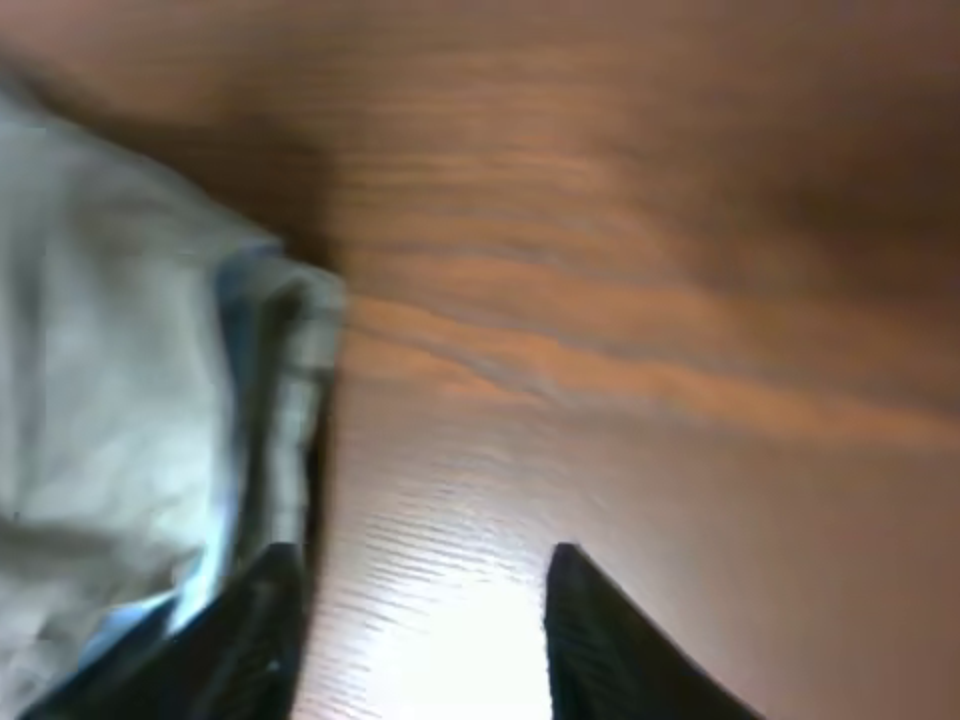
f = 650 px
How far must I push the gripper forward so the fingertips line up with the cloth seen at 27,449? (in metres) Answer: 0.160 metres
Sideways distance, fingertips to the cloth seen at 27,449? (in metres) Answer: left by 0.170 metres
